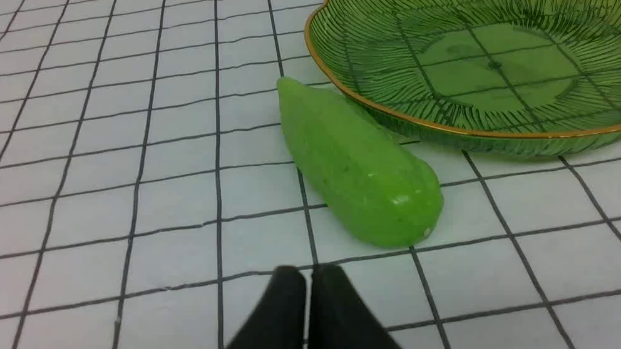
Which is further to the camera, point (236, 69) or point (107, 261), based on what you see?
point (236, 69)

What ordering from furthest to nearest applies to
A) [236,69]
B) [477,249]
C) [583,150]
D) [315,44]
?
1. [236,69]
2. [315,44]
3. [583,150]
4. [477,249]

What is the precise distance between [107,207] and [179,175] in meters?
0.044

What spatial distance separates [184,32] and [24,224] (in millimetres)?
214

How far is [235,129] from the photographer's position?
1.178ft

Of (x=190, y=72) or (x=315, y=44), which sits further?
(x=190, y=72)

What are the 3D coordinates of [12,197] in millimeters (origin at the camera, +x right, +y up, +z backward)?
(-175, -13, -328)

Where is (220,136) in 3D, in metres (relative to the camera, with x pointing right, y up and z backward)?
(-0.057, 0.024, -0.355)

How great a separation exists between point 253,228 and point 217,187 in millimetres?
40

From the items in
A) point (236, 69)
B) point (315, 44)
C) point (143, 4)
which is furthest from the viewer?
point (143, 4)

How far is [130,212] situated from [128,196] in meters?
0.014

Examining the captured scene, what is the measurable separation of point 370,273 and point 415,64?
0.183 m

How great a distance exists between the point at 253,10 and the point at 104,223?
249mm

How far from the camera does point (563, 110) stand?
0.345 meters

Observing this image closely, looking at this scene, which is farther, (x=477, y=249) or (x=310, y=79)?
(x=310, y=79)

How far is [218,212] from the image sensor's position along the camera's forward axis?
1.001ft

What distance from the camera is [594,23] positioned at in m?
0.407

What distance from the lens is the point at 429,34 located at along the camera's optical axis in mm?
422

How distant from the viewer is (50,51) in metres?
0.456

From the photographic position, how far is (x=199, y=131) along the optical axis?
0.360m

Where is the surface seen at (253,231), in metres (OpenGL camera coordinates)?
(-0.030, -0.029, -0.293)

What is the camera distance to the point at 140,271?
0.916ft

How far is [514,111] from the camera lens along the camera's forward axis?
348mm
